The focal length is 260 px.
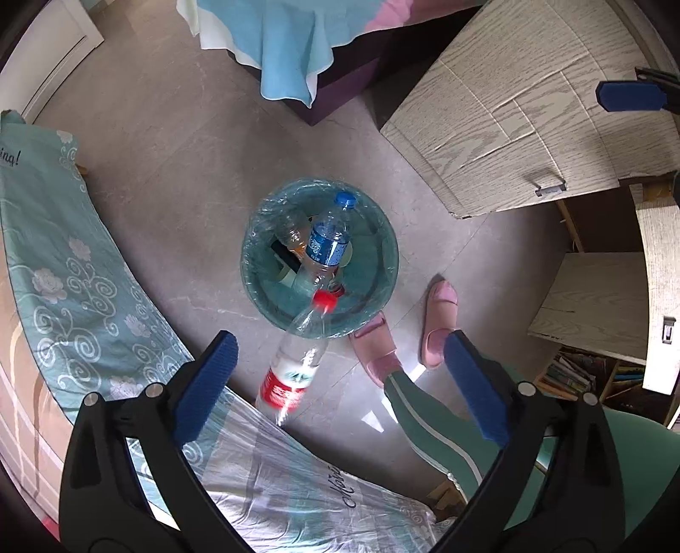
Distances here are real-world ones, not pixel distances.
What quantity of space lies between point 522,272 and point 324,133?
2.453 ft

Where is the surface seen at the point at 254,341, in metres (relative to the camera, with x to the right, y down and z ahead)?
(-0.189, 0.162, 0.532)

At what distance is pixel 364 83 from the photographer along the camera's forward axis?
21.93 inches

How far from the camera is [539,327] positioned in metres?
0.758

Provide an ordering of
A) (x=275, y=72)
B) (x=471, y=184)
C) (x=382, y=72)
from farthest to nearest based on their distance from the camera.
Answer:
1. (x=382, y=72)
2. (x=471, y=184)
3. (x=275, y=72)

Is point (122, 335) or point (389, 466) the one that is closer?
point (122, 335)

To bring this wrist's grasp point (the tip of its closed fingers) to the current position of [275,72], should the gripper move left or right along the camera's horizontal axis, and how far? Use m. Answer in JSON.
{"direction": "left", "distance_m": 0.105}

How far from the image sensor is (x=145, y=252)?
47.1cm

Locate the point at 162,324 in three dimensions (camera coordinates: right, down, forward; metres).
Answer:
(-0.400, 0.128, 0.478)

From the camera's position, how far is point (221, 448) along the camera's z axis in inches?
13.82

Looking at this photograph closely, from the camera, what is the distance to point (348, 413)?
57.8 cm

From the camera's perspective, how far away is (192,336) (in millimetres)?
496

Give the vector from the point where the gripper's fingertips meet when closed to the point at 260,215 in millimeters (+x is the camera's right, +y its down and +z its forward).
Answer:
(-112, -106, 216)

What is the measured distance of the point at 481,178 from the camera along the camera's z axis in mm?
448

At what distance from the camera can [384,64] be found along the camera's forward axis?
51.7 centimetres

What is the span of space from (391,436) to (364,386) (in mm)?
197

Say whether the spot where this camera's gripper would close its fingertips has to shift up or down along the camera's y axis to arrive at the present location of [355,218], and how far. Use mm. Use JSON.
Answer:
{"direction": "up", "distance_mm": 102}

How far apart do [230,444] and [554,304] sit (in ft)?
3.612

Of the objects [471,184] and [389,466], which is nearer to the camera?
[471,184]

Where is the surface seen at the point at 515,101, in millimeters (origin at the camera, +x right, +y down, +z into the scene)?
(255, -242, 264)

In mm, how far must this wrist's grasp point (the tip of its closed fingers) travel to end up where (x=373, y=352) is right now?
423

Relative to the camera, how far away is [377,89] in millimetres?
614

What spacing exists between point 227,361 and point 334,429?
596mm

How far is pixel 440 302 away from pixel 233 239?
49.6 centimetres

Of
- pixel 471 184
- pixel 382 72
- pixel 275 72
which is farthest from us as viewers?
pixel 382 72

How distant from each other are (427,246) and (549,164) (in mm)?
376

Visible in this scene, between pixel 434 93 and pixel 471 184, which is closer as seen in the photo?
pixel 434 93
